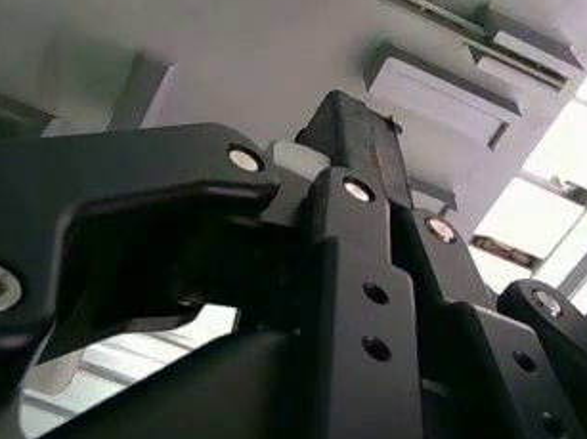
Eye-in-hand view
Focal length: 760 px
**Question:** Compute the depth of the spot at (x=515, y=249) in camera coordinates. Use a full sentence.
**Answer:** The distance between the lens and the spot at (x=515, y=249) is 34.2 cm.

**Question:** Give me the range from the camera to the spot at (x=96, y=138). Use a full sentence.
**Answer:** The camera's distance to the spot at (x=96, y=138) comes out to 10.4 cm.

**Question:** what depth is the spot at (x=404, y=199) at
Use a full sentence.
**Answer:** The image puts the spot at (x=404, y=199) at a depth of 14.1 cm.

